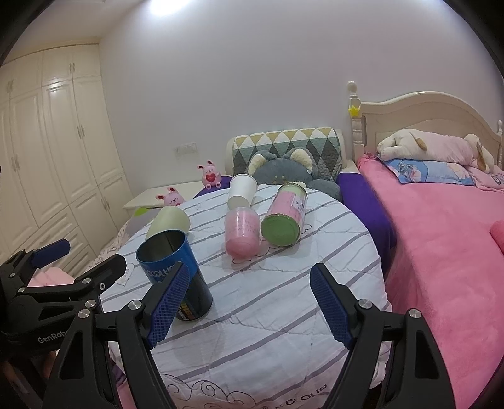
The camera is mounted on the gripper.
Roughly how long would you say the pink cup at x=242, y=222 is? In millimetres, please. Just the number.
86

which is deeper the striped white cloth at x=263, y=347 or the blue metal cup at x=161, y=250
blue metal cup

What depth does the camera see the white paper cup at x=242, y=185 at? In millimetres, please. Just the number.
458

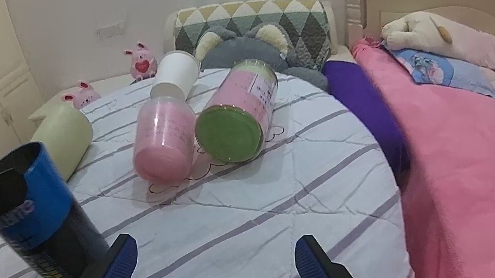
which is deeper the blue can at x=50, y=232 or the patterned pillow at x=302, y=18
patterned pillow

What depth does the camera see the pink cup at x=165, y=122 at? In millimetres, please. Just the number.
226

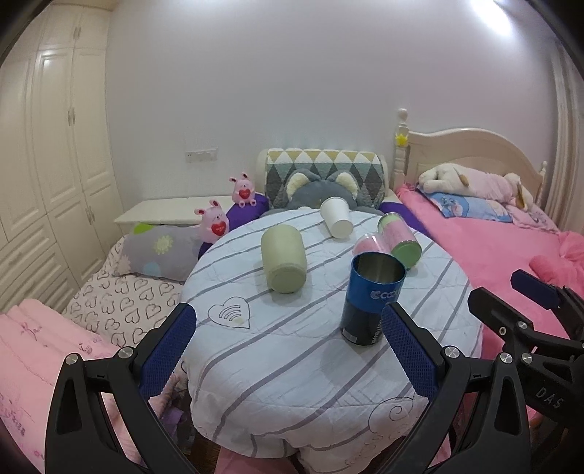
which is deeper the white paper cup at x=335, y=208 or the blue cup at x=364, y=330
white paper cup

